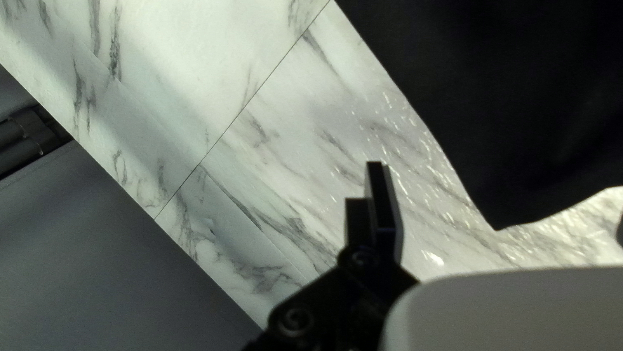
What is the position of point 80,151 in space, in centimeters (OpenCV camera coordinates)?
(-26.1, -2.7, 49.0)

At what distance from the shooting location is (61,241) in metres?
0.445

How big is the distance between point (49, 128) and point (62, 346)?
22.7cm

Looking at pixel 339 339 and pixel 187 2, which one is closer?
pixel 339 339

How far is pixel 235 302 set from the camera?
48.6 centimetres

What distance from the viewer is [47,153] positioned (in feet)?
1.556

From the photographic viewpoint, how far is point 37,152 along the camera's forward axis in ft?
1.527

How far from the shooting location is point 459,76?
177mm

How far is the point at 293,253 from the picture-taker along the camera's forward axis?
0.353 meters

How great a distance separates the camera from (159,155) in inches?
15.04

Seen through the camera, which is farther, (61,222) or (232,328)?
(232,328)

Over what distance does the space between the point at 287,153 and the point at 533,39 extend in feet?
0.541

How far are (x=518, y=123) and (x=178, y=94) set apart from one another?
23.3 cm

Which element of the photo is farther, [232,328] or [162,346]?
[232,328]

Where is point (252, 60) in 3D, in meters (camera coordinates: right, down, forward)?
(-0.035, -0.068, 0.251)

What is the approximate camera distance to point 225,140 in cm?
31.4

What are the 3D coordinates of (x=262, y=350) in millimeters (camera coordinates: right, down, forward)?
(-10, 37, 89)

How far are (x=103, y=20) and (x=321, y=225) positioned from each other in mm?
215

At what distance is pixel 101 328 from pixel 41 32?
28.5cm

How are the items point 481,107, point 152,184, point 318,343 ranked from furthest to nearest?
point 152,184, point 481,107, point 318,343

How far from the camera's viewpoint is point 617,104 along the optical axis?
0.149 meters

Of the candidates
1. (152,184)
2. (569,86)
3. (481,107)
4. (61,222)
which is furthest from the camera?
(61,222)

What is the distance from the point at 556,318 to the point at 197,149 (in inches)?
12.11
